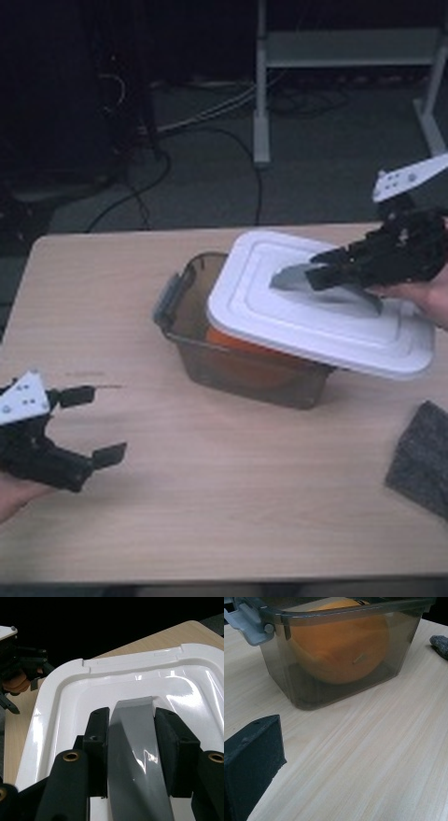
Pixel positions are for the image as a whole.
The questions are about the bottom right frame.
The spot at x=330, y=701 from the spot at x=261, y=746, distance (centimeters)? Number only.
21.0
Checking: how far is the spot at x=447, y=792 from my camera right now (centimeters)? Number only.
19.3
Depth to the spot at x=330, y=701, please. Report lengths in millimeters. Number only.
284
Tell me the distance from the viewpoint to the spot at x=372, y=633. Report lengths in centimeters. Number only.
24.2
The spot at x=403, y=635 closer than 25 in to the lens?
Yep.
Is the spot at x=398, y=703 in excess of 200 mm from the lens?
Yep.
